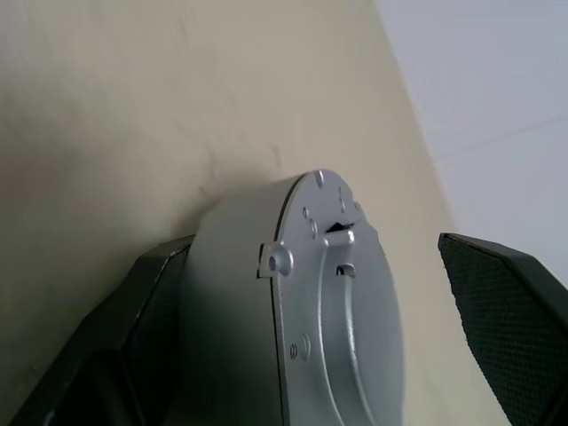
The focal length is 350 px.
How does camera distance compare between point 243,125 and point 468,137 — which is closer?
point 243,125

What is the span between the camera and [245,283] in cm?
7.2

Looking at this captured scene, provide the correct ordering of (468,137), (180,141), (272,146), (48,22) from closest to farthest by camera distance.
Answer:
(48,22) < (180,141) < (272,146) < (468,137)

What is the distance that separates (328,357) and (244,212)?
4.0cm

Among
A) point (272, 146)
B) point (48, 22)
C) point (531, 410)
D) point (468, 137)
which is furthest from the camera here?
point (468, 137)

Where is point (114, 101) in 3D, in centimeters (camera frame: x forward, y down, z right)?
(9.5, -3.1, -4.6)

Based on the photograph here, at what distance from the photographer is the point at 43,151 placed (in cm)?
7.7

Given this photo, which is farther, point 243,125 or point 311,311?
point 243,125

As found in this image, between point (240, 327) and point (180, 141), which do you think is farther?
point (180, 141)

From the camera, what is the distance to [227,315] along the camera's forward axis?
7.1 centimetres

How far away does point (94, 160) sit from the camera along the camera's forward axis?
86 millimetres

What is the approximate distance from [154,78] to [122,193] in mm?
42

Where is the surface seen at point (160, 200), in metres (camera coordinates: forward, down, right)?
(0.098, -0.004, -0.035)

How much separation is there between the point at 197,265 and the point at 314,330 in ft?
0.100

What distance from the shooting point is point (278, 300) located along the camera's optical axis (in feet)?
0.227

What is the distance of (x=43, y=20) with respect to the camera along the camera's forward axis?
0.277ft

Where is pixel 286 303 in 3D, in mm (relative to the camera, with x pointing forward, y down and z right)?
(70, 18, 0)

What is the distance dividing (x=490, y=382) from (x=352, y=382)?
0.031m

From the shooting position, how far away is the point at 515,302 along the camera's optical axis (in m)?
0.066

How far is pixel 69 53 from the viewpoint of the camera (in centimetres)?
8.8

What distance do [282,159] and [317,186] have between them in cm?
6.2

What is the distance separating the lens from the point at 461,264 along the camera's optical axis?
0.088 meters
